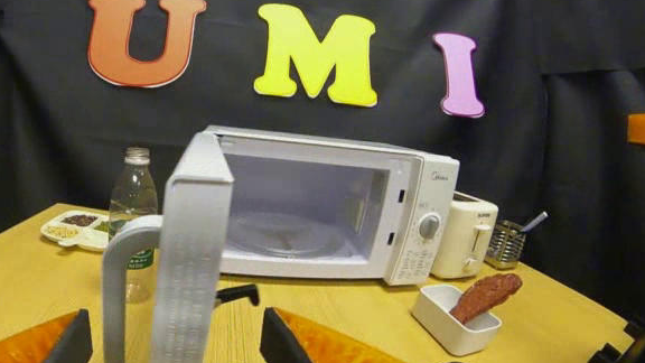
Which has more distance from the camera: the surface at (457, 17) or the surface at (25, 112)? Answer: the surface at (457, 17)
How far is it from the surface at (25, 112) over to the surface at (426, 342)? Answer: about 0.996 m
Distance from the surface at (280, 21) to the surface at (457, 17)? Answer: about 0.605 m
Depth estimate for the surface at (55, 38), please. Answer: about 0.635 m
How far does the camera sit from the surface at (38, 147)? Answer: about 0.681 m
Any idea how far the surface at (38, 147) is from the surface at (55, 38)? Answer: about 0.330 m
